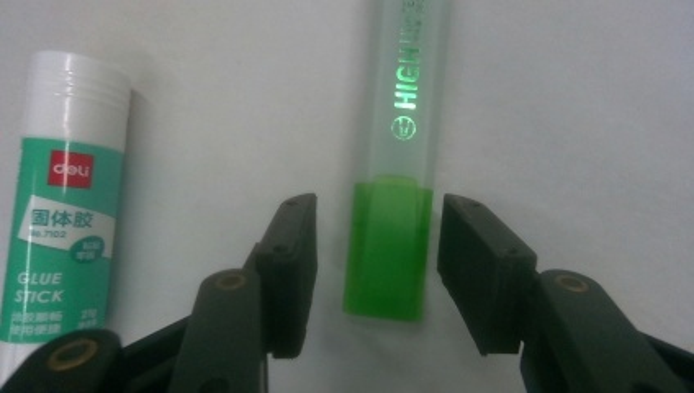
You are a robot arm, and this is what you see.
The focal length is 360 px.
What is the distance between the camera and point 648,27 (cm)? 11.9
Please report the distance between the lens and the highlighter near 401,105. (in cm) 10.5
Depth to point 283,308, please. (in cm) 7.2
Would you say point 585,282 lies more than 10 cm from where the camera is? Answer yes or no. no
